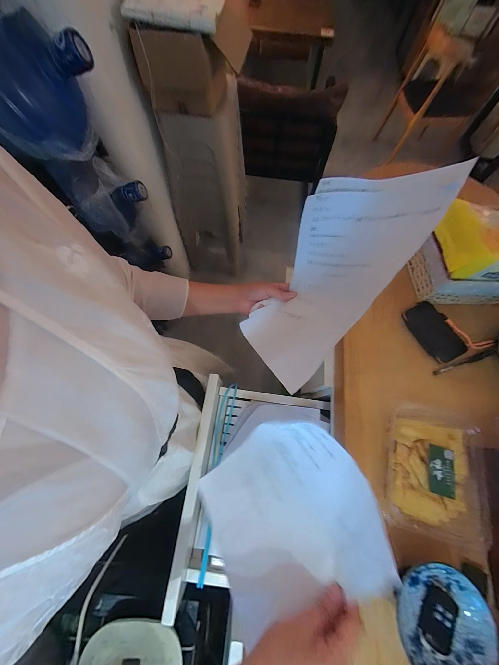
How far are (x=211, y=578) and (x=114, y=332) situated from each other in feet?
1.682

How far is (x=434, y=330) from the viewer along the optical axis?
0.464 metres

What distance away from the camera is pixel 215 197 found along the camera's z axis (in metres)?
1.071

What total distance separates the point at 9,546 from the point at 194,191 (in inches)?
46.16

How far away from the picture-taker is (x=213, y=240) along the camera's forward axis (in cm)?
156.8

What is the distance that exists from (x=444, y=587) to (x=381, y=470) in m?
0.138

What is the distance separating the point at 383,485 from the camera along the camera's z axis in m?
0.368

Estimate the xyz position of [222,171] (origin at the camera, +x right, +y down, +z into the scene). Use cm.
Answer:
(-12.8, -75.3, 106.0)

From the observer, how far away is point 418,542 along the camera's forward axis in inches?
13.31

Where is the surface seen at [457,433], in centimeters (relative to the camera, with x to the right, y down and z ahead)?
(36.0, 17.4, 39.1)

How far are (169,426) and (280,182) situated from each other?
1.776 meters

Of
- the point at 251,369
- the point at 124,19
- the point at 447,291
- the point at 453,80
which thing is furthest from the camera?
the point at 453,80

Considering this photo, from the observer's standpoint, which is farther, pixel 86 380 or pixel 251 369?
pixel 251 369

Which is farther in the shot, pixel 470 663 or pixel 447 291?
pixel 447 291

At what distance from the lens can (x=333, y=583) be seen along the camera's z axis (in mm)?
260

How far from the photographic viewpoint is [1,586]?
13.1 centimetres

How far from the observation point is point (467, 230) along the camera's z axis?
1.337ft

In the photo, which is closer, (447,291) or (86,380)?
(86,380)

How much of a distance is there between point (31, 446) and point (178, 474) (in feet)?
0.927

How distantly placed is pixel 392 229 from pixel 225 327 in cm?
110.5

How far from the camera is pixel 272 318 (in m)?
0.408

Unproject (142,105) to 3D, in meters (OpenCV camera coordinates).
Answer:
(-0.362, -0.769, 0.770)

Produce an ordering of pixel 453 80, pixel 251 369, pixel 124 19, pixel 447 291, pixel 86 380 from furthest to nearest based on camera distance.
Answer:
pixel 453 80 → pixel 251 369 → pixel 124 19 → pixel 447 291 → pixel 86 380
